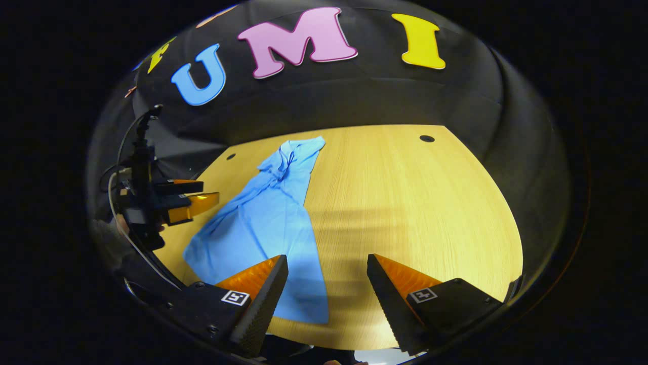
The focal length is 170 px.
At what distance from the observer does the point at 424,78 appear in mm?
357

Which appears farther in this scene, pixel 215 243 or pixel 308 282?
pixel 215 243

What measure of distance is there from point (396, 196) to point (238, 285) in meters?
0.295

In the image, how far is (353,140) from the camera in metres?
0.512

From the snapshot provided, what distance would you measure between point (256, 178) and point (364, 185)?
0.283 meters

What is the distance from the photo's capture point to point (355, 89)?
0.461m

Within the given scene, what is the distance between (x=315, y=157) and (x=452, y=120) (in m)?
0.594

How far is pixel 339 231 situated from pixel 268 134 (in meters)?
0.627

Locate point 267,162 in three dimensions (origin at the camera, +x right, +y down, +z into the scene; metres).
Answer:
(-0.170, -0.080, 0.459)

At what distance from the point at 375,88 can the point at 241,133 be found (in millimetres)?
632

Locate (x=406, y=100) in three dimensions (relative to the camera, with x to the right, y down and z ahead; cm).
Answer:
(29.7, -35.3, 45.7)

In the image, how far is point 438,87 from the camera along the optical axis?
1.206 feet

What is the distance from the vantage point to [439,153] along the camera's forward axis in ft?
1.186

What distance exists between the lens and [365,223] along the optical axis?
26.5 cm

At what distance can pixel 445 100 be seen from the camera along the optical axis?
39.8cm

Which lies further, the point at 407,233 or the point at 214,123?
the point at 214,123

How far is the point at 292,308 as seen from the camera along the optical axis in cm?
16.9

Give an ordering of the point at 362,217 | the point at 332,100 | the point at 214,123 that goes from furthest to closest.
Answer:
the point at 214,123
the point at 332,100
the point at 362,217

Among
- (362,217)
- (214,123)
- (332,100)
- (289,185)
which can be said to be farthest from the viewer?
(214,123)

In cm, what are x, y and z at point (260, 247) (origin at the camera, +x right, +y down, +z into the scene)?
(-12.0, 12.9, 26.8)

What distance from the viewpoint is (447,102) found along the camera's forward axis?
15.83 inches

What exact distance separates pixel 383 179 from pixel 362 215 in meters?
0.113

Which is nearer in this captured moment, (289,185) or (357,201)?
(357,201)
